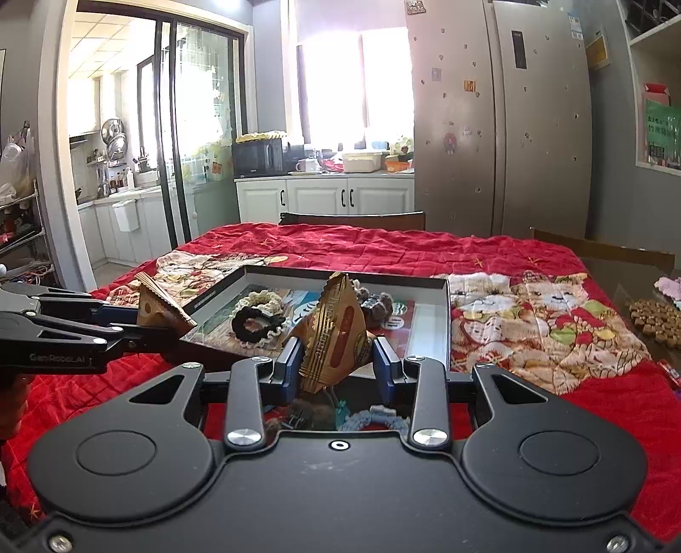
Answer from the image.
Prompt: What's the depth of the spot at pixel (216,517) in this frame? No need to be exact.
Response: approx. 3 cm

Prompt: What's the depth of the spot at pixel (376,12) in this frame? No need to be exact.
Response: approx. 181 cm

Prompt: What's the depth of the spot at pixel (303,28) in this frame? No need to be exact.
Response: approx. 205 cm

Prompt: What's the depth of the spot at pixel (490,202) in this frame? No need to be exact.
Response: approx. 137 cm

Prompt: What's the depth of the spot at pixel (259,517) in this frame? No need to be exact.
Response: approx. 4 cm

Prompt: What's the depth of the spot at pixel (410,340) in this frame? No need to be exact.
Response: approx. 35 cm

